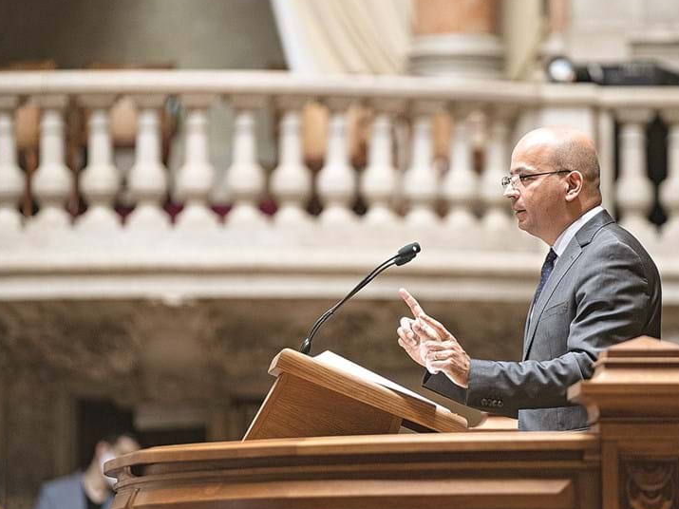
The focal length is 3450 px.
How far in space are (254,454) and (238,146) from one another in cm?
970

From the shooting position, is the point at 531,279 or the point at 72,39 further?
the point at 72,39

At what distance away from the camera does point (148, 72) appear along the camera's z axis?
51.1 ft

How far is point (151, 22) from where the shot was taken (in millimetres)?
22742

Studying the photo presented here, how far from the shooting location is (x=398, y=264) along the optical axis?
810 cm

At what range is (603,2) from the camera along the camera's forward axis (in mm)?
18007

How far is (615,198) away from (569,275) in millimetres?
8971

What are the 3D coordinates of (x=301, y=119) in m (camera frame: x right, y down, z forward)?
(-0.17, -0.62, 15.84)

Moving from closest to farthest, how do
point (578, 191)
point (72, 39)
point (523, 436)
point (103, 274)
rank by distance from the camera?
1. point (523, 436)
2. point (578, 191)
3. point (103, 274)
4. point (72, 39)

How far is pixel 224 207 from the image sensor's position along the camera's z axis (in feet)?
52.8

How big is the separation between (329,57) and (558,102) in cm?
187

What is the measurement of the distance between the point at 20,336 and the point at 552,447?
10.8 meters

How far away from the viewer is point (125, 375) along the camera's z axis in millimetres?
17148

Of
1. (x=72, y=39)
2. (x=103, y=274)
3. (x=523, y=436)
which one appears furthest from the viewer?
(x=72, y=39)

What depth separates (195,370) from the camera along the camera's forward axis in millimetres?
17192

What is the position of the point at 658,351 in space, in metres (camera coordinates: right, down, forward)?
(0.55, 0.17, 5.90)

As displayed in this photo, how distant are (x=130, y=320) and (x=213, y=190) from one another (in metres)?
0.93

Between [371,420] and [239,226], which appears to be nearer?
[371,420]

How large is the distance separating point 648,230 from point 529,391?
9.41 meters

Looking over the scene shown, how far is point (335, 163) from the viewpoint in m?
15.7

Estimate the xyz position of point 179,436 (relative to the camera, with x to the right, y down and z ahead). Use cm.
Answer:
(-85, 97, 1838)

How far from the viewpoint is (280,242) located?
1549 centimetres
